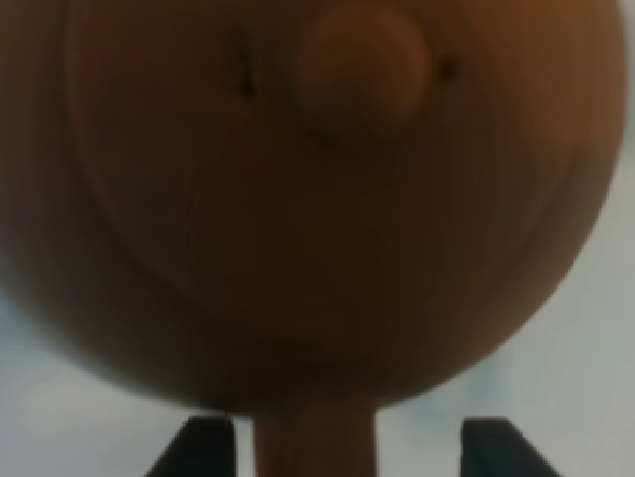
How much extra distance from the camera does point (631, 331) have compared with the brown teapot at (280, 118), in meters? 0.074 m
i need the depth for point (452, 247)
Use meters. 0.113 m
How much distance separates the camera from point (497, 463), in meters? 0.105 m
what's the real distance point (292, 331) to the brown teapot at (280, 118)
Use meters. 0.025 m
